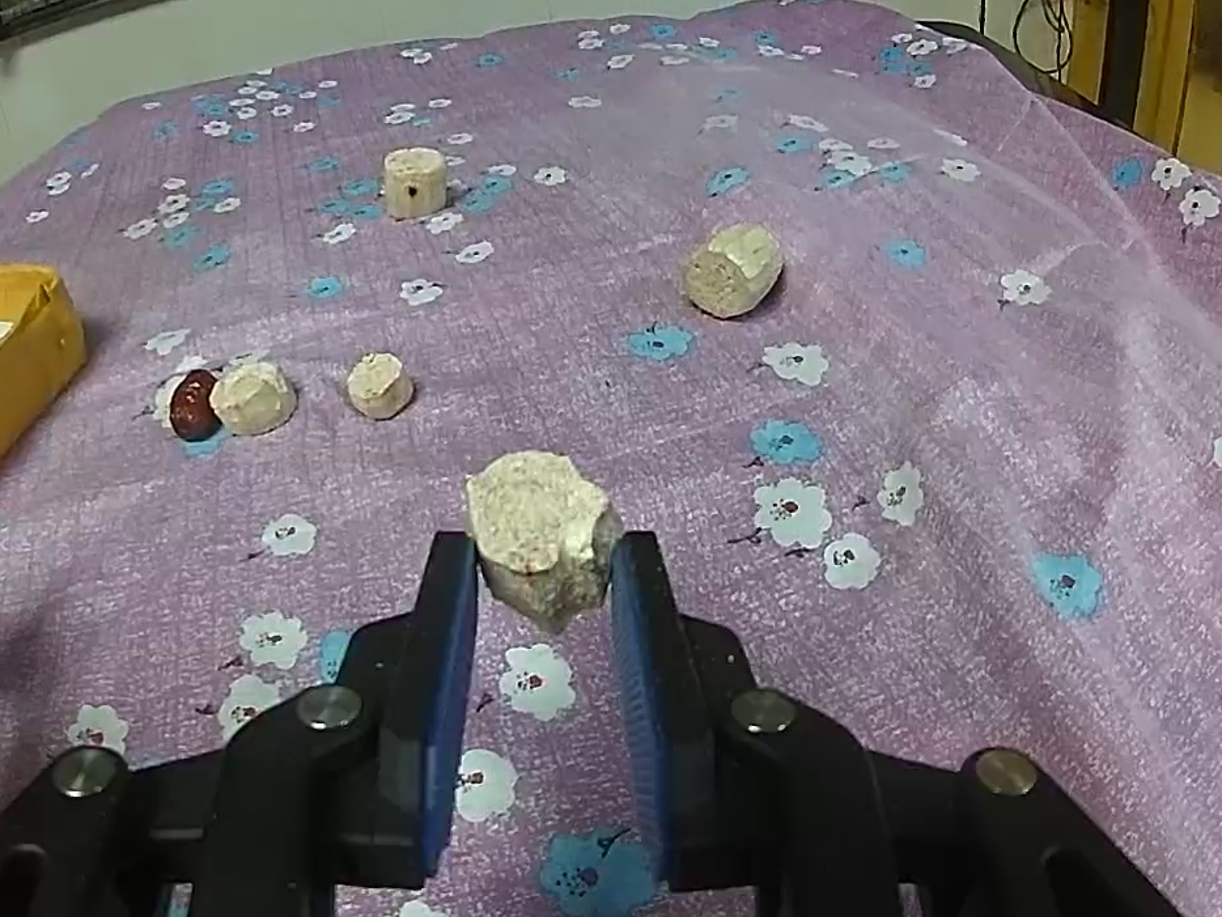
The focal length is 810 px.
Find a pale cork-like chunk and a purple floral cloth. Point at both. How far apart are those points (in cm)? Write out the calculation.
Pale cork-like chunk: at (543, 530), depth ≈ 11.7 cm
Purple floral cloth: at (1066, 453), depth ≈ 19.4 cm
Offset in the image plane ≈ 15.1 cm
Depth offset = 19.4 − 11.7 = 7.7 cm
Distance = √(offset in the image plane² + depth offset²) = √(15.1² + 7.7²) = 16.9 cm
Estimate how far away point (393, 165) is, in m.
0.387
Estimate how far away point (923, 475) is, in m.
0.206
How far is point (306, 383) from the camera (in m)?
0.286
